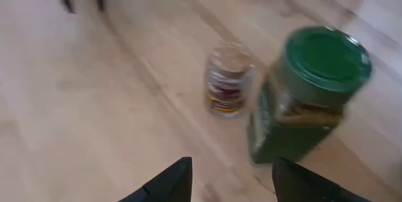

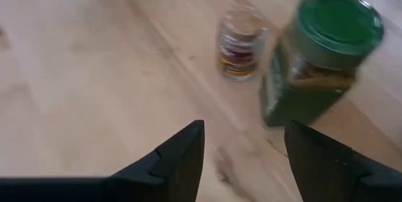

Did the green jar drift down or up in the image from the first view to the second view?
up
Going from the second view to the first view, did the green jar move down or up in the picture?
down
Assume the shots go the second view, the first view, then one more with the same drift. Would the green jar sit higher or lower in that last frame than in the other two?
lower
